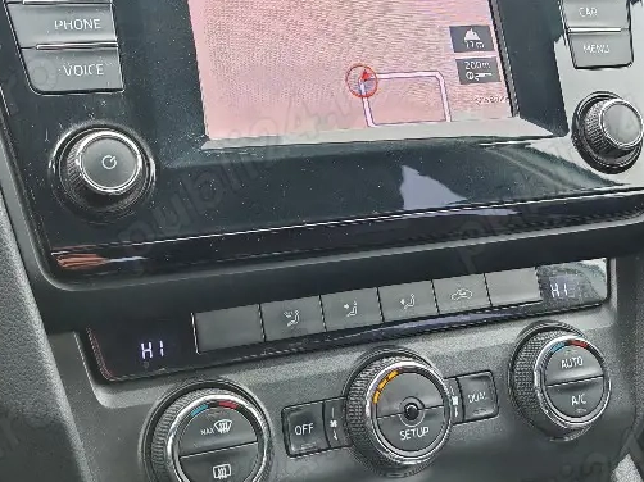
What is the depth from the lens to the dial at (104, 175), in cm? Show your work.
Edge pixels: (55, 170), (153, 170)
True span across the line of sight ≈ 3.2 cm
Span in the image = 153 - 55 = 98 px
Focal length ≈ 1000 px
Distance = focal length * true span / span in the image = 1000 * 3.2 / 98 = 32.7 cm
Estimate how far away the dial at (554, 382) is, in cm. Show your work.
Edge pixels: (561, 327), (562, 438)
True span across the line of sight ≈ 4.4 cm
Span in the image = sqrt((562 - 561)^2 + (438 - 327)^2) = 111 px
Distance = focal length * true span / span in the image = 1000 * 4.4 / 111 = 39.6 cm
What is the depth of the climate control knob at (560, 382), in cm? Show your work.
Edge pixels: (561, 327), (562, 438)
True span across the line of sight ≈ 4.4 cm
Span in the image = sqrt((562 - 561)^2 + (438 - 327)^2) = 111 px
Distance = focal length * true span / span in the image = 1000 * 4.4 / 111 = 39.6 cm
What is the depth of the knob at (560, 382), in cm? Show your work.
Edge pixels: (561, 327), (562, 438)
True span across the line of sight ≈ 4.4 cm
Span in the image = sqrt((562 - 561)^2 + (438 - 327)^2) = 111 px
Distance = focal length * true span / span in the image = 1000 * 4.4 / 111 = 39.6 cm
